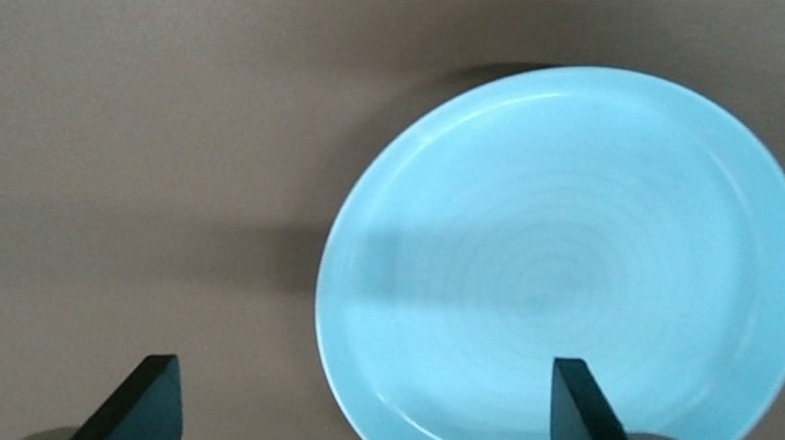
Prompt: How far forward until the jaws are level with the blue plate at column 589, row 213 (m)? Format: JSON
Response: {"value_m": 0.084}

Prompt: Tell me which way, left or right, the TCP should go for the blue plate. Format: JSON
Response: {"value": "right"}

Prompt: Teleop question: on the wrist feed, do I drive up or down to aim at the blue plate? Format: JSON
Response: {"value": "up"}

